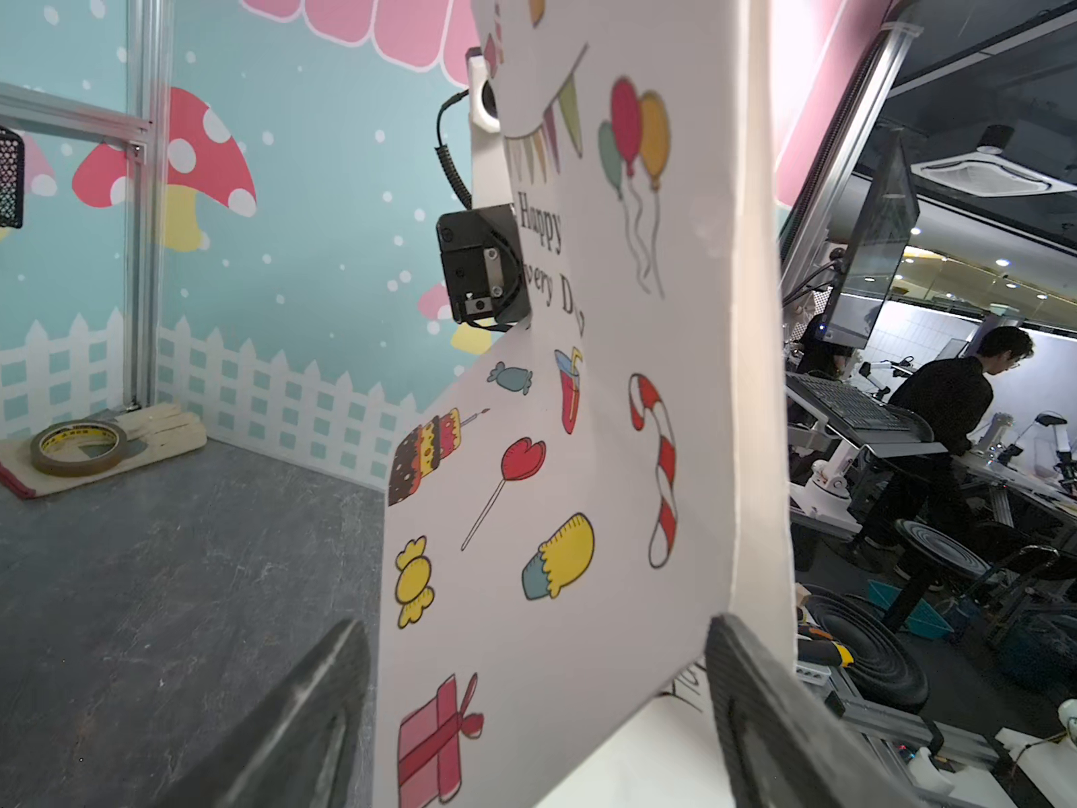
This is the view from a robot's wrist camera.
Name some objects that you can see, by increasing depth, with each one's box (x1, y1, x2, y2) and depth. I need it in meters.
1. black monitor: [818, 133, 919, 348]; 0.562 m
2. brown tape roll: [30, 420, 129, 477]; 0.615 m
3. black stool: [882, 520, 989, 632]; 1.546 m

